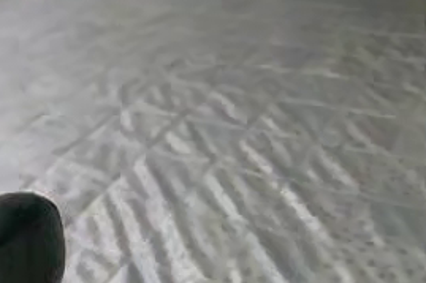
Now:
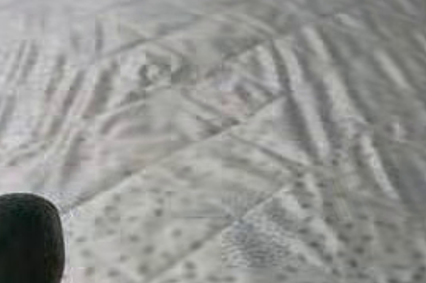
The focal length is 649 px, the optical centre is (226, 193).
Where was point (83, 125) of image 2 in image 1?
out of view
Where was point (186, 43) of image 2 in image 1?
hidden
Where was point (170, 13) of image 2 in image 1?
[1, 180]
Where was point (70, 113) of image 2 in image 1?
out of view
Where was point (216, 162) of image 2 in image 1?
out of view
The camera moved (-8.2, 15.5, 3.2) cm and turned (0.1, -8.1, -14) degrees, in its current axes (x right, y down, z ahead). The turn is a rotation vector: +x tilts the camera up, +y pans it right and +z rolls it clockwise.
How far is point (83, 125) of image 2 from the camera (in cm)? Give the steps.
Match in image 1: out of view, so can't triangulate
Estimated depth: about 58.4 cm
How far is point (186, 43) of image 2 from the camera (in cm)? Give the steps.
Match in image 1: hidden, so can't triangulate
Estimated depth: about 73.4 cm
